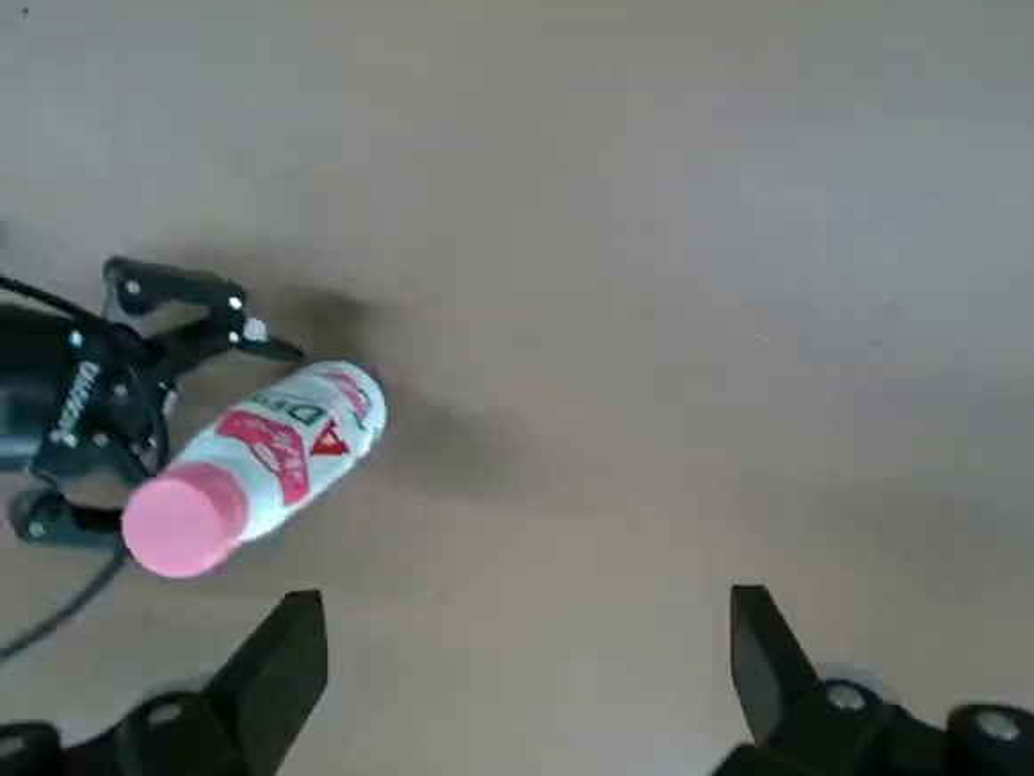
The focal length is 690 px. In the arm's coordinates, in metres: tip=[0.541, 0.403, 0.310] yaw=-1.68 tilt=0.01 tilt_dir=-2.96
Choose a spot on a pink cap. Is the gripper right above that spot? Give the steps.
Pink cap: pixel (184, 522)
Where the gripper would land: (559, 380)
Gap right in the picture: about -0.140 m
Gap up in the picture: about -0.022 m
Picture right, in the arm's axes = (cos(yaw), sin(yaw)) = (cos(-1.68), sin(-1.68)) = (-0.109, -0.994)
Picture up, in the arm's axes = (-sin(yaw), cos(yaw)) = (0.994, -0.109)
Move = gap right * picture right + gap up * picture up = -0.140 * (-0.109, -0.994) + (-0.022) * (0.994, -0.109) = (-0.007, 0.142) m
Target = tip + move = (0.541, 0.403) + (-0.007, 0.142) = (0.534, 0.545) m
Distance to move = sqrt((-0.007)^2 + 0.142^2) = 0.142 m
Lined up (within 0.02 m)? 0.142 >= 0.02, so no
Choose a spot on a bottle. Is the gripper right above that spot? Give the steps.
Bottle: pixel (287, 442)
Where the gripper would land: (559, 380)
Gap right in the picture: about -0.127 m
Gap up in the picture: about -0.008 m
Picture right, in the arm's axes = (cos(yaw), sin(yaw)) = (cos(-1.68), sin(-1.68)) = (-0.109, -0.994)
Picture up, in the arm's axes = (-sin(yaw), cos(yaw)) = (0.994, -0.109)
Move = gap right * picture right + gap up * picture up = -0.127 * (-0.109, -0.994) + (-0.008) * (0.994, -0.109) = (0.006, 0.127) m
Target = tip + move = (0.541, 0.403) + (0.006, 0.127) = (0.547, 0.530) m
Distance to move = sqrt(0.006^2 + 0.127^2) = 0.127 m
Lined up (within 0.02 m)? 0.127 >= 0.02, so no
